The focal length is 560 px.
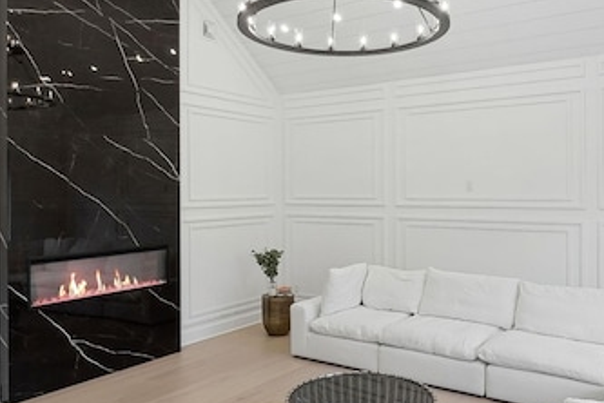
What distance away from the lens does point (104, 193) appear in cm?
505

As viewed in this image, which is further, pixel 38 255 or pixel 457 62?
pixel 457 62

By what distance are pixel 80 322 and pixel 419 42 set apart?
351 centimetres

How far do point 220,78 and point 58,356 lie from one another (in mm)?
3119

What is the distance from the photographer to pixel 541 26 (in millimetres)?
4675

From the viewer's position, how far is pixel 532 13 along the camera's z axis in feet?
15.0

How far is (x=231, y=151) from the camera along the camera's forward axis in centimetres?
637

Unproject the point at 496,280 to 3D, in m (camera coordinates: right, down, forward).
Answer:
(1.69, 0.68, 4.76)

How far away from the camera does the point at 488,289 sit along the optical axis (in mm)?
4731

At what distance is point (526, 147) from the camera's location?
520 centimetres

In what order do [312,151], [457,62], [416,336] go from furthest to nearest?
[312,151]
[457,62]
[416,336]

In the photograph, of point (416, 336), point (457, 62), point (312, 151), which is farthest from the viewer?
point (312, 151)

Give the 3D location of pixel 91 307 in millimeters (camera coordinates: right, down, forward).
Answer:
(-1719, 870, 4949)

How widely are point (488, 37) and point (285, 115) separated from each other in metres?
2.81

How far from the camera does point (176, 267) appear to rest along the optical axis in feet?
18.5

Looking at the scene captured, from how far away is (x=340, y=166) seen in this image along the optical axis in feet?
21.6

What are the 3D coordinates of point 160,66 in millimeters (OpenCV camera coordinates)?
(-1323, -1299, 5488)

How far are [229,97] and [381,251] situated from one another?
2.42 metres

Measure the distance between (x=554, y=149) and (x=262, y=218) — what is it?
3401 millimetres

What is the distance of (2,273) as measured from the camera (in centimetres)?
447

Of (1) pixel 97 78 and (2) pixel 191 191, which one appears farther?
(2) pixel 191 191

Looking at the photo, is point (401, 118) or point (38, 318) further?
point (401, 118)

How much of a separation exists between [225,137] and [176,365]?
243 centimetres
